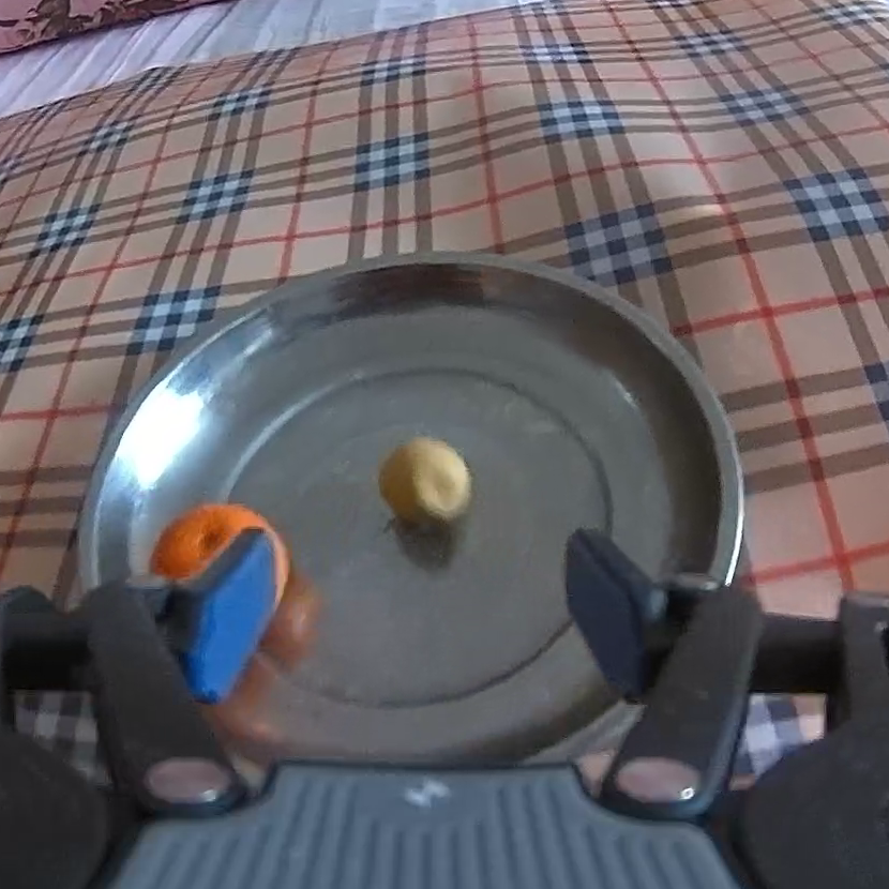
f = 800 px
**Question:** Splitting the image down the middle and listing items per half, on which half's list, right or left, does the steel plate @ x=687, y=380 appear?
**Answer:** right

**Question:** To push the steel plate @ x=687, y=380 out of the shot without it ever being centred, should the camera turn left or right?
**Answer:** left

